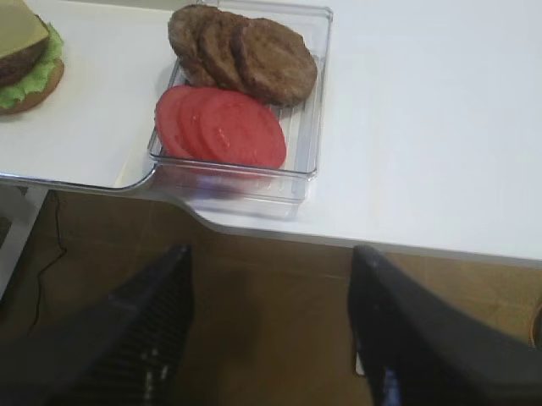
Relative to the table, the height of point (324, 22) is 39 millimetres.
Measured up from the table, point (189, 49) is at 60 millimetres.
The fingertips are 196 millimetres off the table.
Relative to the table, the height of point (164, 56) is 0 millimetres.
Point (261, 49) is 46 millimetres above the table.
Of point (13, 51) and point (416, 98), point (416, 98) is lower.
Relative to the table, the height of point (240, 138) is 32 millimetres.
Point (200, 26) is 58 millimetres above the table.
